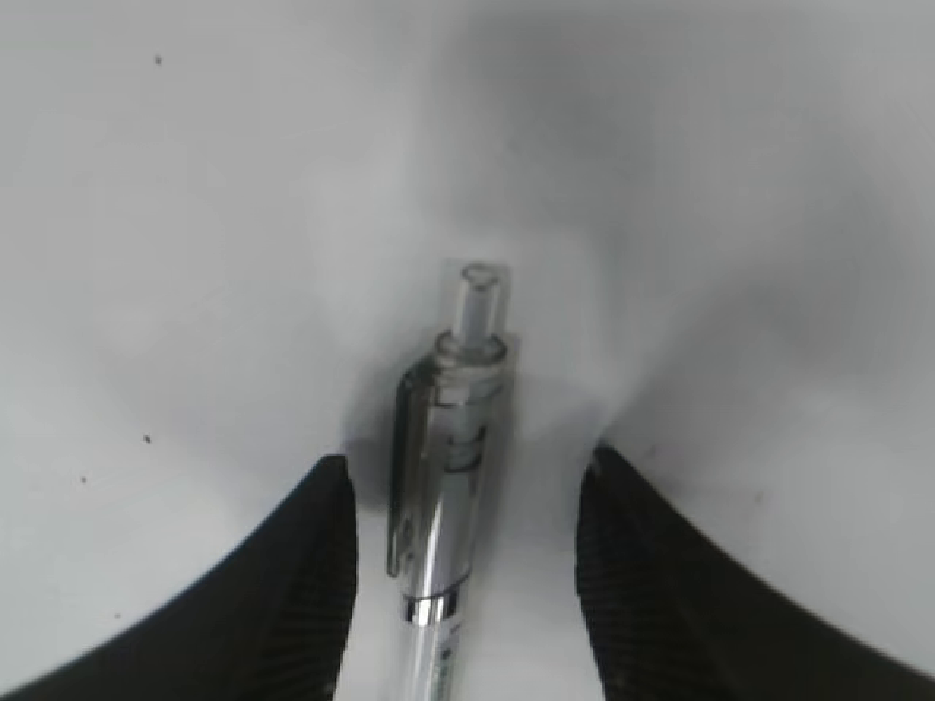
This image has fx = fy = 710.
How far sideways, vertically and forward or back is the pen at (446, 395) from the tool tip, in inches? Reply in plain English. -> Move the gripper 0.1 in left, 0.8 in up and 0.4 in back.
